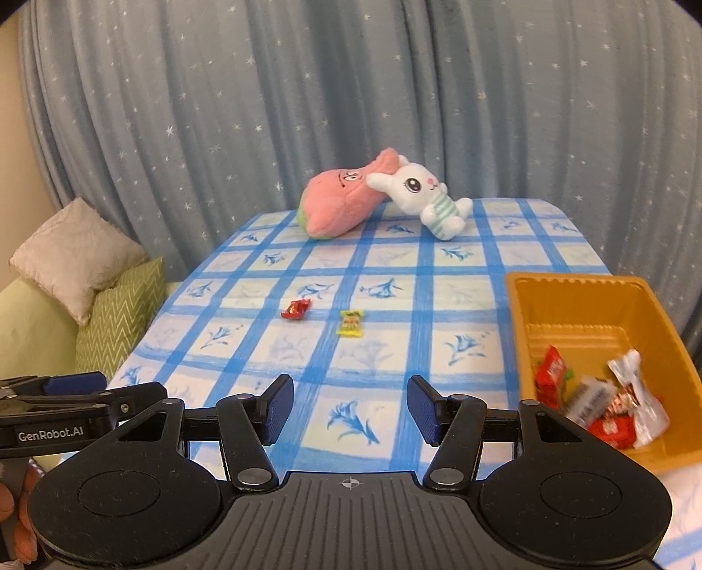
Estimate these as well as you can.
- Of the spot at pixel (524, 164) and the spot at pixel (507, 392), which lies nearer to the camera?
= spot at pixel (507, 392)
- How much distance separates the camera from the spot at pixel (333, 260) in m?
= 0.596
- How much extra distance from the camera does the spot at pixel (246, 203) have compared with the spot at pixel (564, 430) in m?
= 0.861
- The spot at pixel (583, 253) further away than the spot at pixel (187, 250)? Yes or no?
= No.
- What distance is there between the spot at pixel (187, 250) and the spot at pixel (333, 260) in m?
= 0.777
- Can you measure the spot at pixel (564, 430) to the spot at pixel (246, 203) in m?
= 0.994
